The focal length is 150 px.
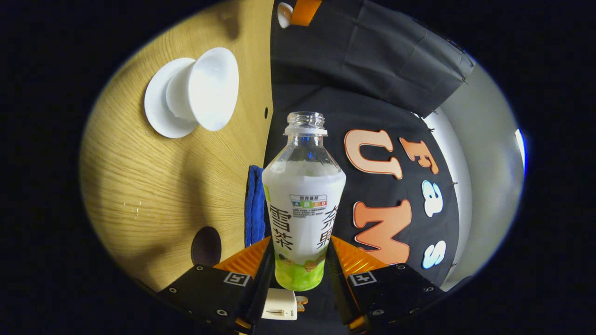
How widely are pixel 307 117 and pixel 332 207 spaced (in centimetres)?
6.1

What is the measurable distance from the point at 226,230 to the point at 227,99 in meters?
0.266

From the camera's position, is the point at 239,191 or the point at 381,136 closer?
the point at 239,191

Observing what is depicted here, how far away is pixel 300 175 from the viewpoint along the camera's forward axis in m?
0.075

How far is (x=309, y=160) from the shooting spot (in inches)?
3.19

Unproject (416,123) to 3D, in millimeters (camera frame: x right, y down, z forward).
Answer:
(970, -447, 886)

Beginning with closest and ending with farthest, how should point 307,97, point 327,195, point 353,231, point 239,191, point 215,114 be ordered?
1. point 327,195
2. point 215,114
3. point 239,191
4. point 353,231
5. point 307,97

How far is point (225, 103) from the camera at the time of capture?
0.117 metres

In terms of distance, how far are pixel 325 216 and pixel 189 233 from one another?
171mm

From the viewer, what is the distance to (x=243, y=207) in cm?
36.4

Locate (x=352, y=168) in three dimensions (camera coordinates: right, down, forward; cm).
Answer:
(21.8, -1.5, 58.7)

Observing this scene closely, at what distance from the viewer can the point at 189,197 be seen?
0.478ft

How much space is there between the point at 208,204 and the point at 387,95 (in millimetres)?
1185

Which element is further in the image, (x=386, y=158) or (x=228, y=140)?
(x=386, y=158)

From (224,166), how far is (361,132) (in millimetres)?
667

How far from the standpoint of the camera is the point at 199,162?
0.170 metres

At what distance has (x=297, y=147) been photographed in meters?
0.086

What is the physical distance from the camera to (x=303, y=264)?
9.4 cm

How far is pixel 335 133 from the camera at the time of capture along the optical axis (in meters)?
0.662

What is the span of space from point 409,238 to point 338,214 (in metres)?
0.382

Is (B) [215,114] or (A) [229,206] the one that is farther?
(A) [229,206]

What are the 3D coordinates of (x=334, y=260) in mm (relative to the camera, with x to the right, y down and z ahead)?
(25, 72, 86)

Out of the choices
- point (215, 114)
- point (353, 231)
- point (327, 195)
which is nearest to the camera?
point (327, 195)
